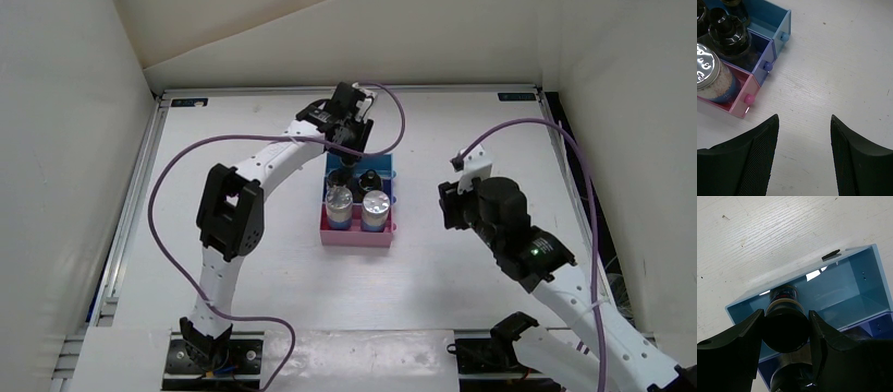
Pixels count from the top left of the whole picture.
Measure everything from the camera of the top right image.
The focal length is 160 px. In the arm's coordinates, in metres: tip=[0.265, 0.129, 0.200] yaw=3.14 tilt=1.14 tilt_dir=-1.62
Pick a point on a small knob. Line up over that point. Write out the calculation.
Small knob: at (749, 98)
Spot straight below the gripper: (798, 131)
Offset right in the image ≈ -0.093 m
Offset up in the image ≈ 0.055 m
Image right, in the arm's axes = (cos(yaw), sin(yaw)) = (cos(3.14), sin(3.14)) = (-1.000, 0.002)
Image up, in the arm's axes = (-sin(yaw), cos(yaw)) = (-0.002, -1.000)
Move = offset right × image right + offset up × image up = -0.093 × (-1.000, 0.002) + 0.055 × (-0.002, -1.000) = (0.093, -0.055) m
Target = tip + move = (0.265, 0.129) + (0.093, -0.055) = (0.358, 0.074) m
Length of the move = √(0.093² + (-0.055)²) = 0.108 m
Already lined up (within 0.02 m)? 0.108 ≥ 0.02, so no
